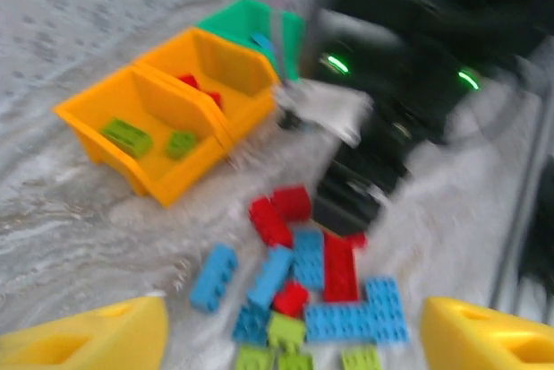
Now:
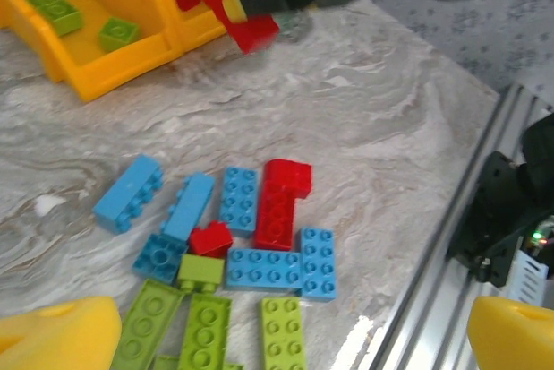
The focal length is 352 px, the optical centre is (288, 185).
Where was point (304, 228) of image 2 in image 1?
[367, 278]
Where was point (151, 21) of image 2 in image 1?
[204, 128]
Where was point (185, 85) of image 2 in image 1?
[239, 170]
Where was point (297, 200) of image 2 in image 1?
[355, 252]
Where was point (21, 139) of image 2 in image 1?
[126, 248]
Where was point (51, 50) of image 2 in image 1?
[136, 176]
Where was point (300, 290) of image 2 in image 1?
[374, 338]
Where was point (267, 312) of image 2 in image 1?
[348, 363]
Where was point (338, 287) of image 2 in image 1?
[411, 329]
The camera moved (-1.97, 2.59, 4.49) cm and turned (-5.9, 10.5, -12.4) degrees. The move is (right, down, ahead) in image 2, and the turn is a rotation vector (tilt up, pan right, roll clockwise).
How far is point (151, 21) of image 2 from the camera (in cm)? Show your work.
Same point in image 1: (204, 128)
Lens distortion: small
Corrected for the turn = (204, 128) rotated by (5.9, -10.5, 12.4) degrees = (149, 60)
Shift in y = 60 - 21 = 39 px
Pixels from centre = 60 - 185 = -125 px
Depth = (focal length * move down - pixels from centre * move ahead) / shift = (352 * 2.59 - (-125) * 4.49) / 39 = (911.68 - (-561.25)) / 39 = 1472.93 / 39 = 37.8 cm
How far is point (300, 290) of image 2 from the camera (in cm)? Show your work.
Same point in image 1: (374, 338)
Lens distortion: small
Corrected for the turn = (374, 338) rotated by (5.9, -10.5, 12.4) degrees = (278, 302)
Shift in x = 278 - 300 = -22 px
Pixels from centre = 278 - 288 = -10 px
Depth = (focal length * move right - pixels from centre * move ahead) / shift = (352 * (-1.97) - (-10) * 4.49) / (-22) = (-693.44 - (-44.9)) / (-22) = -648.54 / (-22) = 29.5 cm
